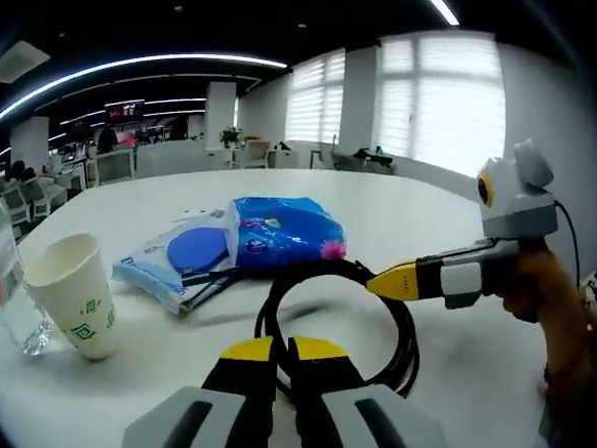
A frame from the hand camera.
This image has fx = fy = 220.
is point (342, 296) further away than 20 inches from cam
No
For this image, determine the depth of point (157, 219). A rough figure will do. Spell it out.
Fourteen inches
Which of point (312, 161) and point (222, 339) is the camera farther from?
Point (312, 161)
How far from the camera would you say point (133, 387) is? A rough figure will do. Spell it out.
Three inches
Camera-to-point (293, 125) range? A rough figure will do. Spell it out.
One hundred sixty-five inches
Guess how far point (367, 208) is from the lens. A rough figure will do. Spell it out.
Twenty-two inches
